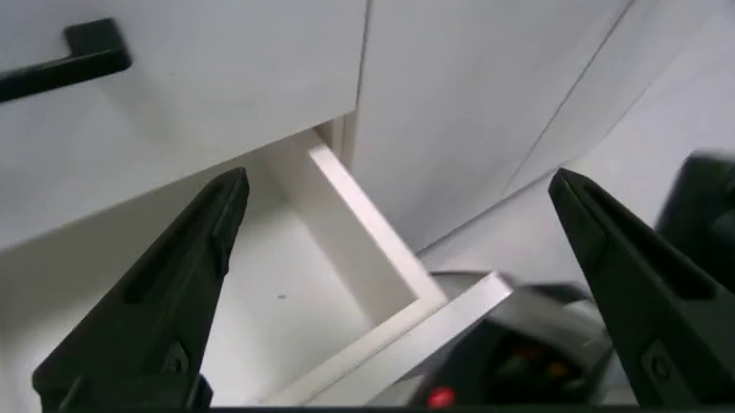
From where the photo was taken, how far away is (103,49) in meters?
0.17

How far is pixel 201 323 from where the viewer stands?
9.3cm

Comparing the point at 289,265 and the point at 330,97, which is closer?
the point at 330,97

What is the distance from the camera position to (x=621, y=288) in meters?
0.09

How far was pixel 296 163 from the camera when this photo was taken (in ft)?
1.21

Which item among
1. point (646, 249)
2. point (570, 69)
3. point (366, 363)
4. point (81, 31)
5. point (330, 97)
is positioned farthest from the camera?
point (570, 69)

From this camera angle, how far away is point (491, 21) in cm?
32.8

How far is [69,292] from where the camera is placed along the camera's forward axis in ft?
1.21

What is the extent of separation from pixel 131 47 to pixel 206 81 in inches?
1.60

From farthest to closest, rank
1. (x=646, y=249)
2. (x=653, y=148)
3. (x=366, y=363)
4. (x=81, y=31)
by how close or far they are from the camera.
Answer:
(x=653, y=148) → (x=366, y=363) → (x=81, y=31) → (x=646, y=249)

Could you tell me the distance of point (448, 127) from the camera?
42.7 centimetres

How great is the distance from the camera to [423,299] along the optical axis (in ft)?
0.93

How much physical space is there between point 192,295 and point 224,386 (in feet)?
1.03

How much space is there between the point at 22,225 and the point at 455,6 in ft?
1.00

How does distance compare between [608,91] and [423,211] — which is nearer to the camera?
[423,211]

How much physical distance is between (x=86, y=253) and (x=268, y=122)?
261mm

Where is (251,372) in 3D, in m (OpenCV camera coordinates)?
(-0.105, 0.150, 0.360)

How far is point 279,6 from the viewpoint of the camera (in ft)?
0.69

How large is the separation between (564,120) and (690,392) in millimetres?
679

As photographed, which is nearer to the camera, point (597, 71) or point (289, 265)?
point (289, 265)

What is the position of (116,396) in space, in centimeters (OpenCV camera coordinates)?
(-3.9, 3.0, 6.3)

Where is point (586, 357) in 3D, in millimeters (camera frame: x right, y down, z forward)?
(304, 210, 545)

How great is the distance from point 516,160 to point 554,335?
11.42 inches
